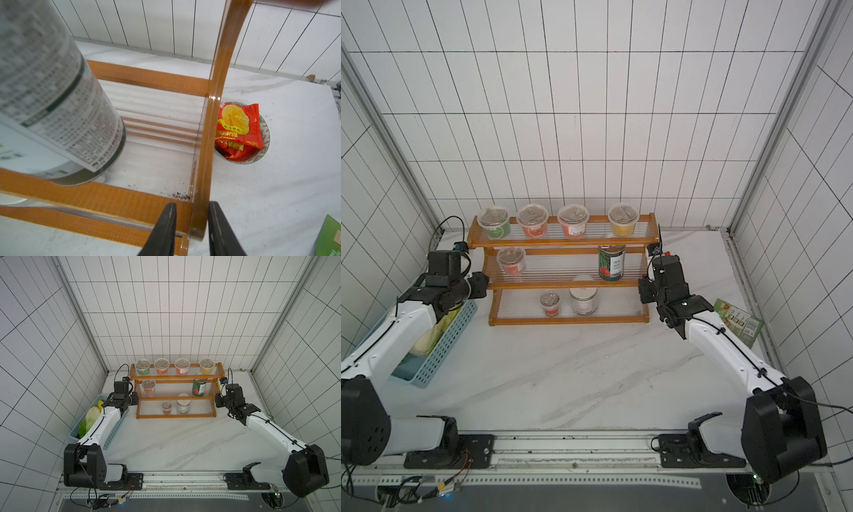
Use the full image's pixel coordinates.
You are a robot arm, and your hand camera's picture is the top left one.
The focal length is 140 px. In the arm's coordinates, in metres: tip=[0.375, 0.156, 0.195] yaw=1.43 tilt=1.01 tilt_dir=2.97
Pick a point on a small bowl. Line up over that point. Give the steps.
Small bowl: pixel (266, 141)
Where the gripper would land: (192, 210)
Gap right in the picture ≈ 0.143 m
Gap up in the picture ≈ 0.113 m
Picture right, in the arm's axes = (cos(yaw), sin(yaw)) = (cos(1.43), sin(1.43)) = (0.140, 0.990)
Picture up, in the arm's axes = (-sin(yaw), cos(yaw)) = (-0.990, 0.140)
Move = gap right × picture right + gap up × picture up = 0.143 × (0.140, 0.990) + 0.113 × (-0.990, 0.140) = (-0.092, 0.157) m
New position = tip + move = (0.375, 0.156) + (-0.092, 0.157) = (0.283, 0.313) m
Distance to move = √((-0.092)² + 0.157²) = 0.182 m
Lined up before moving (within 0.02 m)? 0.182 ≥ 0.02, so no
